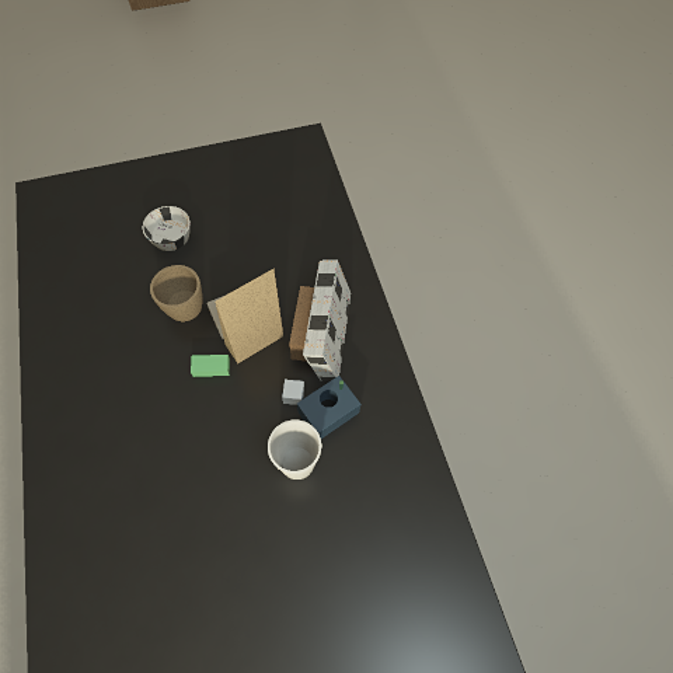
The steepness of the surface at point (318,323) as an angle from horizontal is 14 deg.
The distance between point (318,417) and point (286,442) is 6.0 centimeters.
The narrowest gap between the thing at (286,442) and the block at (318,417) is 1.6 centimeters.
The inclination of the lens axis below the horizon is 64 deg.
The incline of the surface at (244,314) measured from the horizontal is 90 deg.
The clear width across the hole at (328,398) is 2.8 centimeters.
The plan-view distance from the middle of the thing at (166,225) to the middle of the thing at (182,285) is 15.7 centimeters.
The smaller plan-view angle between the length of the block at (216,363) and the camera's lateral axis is 3 deg.
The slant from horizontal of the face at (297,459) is 0 deg.
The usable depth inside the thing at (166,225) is 2.9 centimeters.
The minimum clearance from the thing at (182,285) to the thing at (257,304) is 7.5 centimeters.
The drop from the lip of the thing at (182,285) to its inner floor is 6.1 centimeters.
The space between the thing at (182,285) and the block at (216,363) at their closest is 7.1 centimeters.
